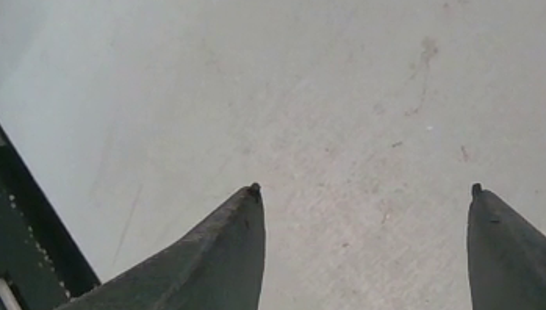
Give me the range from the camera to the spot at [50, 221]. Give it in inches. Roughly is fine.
20 inches
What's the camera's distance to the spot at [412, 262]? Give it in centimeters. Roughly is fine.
35 centimeters
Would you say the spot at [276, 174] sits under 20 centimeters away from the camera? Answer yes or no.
no
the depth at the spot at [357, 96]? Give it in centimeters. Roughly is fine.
36 centimeters
